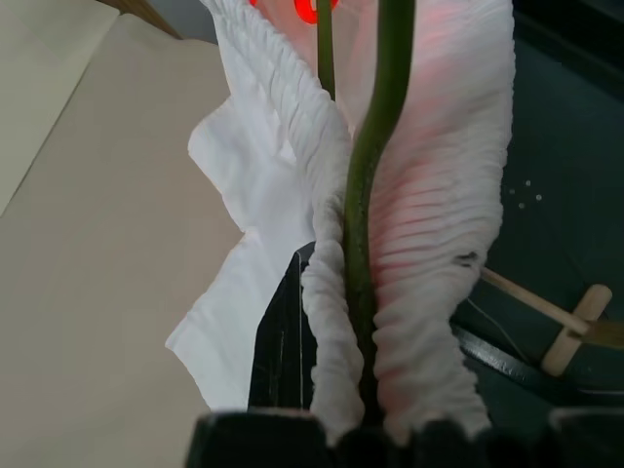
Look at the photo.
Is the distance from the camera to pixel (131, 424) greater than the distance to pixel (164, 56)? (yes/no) no
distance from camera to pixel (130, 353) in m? The depth at pixel (130, 353) is 0.348 m.
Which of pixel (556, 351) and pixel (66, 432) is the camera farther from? Looking at pixel (556, 351) and pixel (66, 432), the one further back is pixel (556, 351).
